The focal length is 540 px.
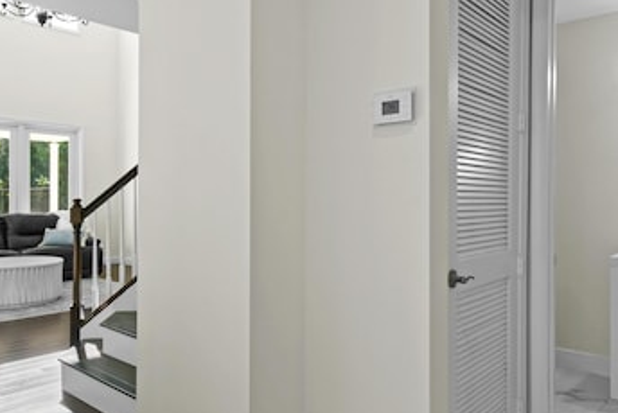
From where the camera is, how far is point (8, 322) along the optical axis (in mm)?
4759

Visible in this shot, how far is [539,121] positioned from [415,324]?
51.9 inches

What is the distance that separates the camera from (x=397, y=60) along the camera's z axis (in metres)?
1.70

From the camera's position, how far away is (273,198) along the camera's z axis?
184 cm

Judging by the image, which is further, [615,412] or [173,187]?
[615,412]

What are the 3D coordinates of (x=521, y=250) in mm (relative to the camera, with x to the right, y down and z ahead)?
(961, 199, 2474)

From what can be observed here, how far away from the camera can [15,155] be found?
764cm

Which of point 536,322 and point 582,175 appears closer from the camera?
point 536,322

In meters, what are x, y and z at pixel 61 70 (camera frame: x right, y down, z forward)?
(-3.78, -2.07, 8.03)

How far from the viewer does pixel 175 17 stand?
2.03 meters

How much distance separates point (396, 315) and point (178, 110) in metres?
1.09

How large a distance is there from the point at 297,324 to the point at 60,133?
24.5ft

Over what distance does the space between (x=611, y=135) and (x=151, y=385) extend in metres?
3.36

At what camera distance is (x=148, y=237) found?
2.17 m

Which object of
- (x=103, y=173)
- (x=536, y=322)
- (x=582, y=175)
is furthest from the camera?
(x=103, y=173)

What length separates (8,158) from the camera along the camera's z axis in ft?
24.9

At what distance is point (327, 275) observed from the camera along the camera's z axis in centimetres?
189

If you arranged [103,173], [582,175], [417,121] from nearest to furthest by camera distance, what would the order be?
[417,121] → [582,175] → [103,173]

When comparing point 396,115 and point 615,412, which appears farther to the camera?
point 615,412

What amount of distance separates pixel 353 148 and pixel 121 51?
26.5 ft

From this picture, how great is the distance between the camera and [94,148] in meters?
8.49

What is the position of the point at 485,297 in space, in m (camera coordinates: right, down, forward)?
(0.71, 0.37, 2.20)

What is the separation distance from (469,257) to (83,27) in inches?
319
